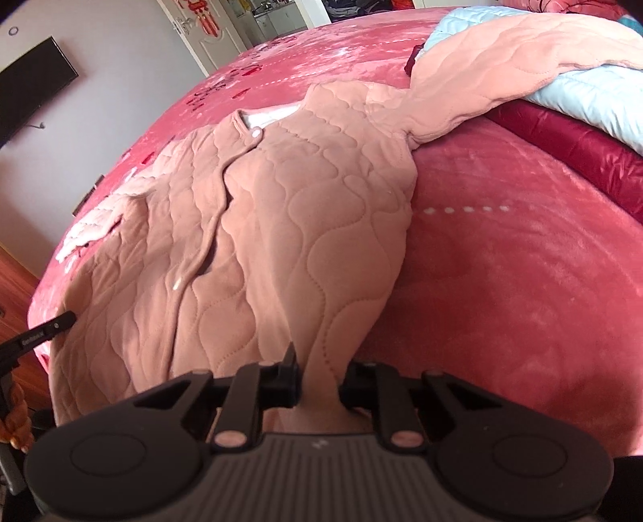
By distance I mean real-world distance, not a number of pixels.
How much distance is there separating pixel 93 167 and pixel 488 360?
196.2 cm

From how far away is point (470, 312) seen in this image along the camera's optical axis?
16.3cm

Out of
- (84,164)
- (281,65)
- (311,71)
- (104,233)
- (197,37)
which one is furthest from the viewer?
(197,37)

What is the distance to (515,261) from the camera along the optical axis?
16.9 centimetres

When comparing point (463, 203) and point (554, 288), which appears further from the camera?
point (463, 203)

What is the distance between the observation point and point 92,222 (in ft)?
1.454

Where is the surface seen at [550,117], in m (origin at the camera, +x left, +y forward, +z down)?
(-0.207, 0.181, -0.149)

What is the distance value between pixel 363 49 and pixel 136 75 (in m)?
1.853

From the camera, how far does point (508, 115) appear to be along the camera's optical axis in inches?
9.11

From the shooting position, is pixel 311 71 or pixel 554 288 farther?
pixel 311 71

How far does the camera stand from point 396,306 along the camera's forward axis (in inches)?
7.14

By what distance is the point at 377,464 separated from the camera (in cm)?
5.0

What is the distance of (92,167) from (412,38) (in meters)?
1.737

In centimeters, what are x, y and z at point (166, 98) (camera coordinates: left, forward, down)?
(112.5, 169.1, -133.9)

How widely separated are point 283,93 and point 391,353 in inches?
20.35

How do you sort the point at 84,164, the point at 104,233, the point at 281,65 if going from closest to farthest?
1. the point at 104,233
2. the point at 281,65
3. the point at 84,164

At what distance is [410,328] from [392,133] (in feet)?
0.572

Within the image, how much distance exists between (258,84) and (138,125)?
5.012 ft

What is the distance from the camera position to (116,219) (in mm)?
415

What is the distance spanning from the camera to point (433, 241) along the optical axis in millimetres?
201

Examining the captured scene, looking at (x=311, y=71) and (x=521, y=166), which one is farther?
(x=311, y=71)

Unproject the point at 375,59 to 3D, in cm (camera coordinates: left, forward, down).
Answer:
(-10.5, 45.5, -42.7)

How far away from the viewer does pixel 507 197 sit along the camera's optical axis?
0.660 ft
